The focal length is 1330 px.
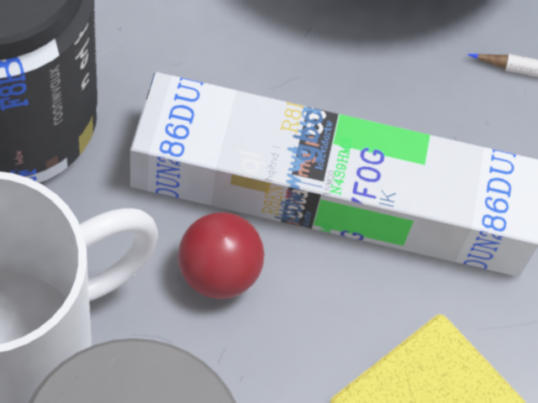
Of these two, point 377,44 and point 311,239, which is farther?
point 377,44

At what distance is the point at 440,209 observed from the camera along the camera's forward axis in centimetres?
61.6

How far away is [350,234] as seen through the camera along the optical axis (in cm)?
64.2

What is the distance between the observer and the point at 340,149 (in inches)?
24.65

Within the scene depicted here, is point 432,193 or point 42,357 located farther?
point 432,193

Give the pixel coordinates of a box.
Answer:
[337,174]

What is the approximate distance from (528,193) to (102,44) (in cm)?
23.0

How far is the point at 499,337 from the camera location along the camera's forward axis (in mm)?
628

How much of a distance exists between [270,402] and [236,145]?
0.393ft

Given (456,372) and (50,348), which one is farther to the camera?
(456,372)

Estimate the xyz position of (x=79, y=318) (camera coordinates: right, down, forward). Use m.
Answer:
(-0.076, 0.047, 0.536)

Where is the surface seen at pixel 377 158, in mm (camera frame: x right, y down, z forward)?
(51, -20, 626)

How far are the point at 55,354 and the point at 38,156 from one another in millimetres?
118

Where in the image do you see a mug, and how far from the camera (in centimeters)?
(49, 278), 60.9 centimeters

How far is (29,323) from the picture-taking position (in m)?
0.60

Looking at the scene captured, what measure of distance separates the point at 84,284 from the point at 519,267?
0.727 ft

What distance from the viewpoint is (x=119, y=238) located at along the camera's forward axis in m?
0.63

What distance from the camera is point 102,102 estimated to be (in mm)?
669

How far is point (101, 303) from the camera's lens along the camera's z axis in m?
0.62
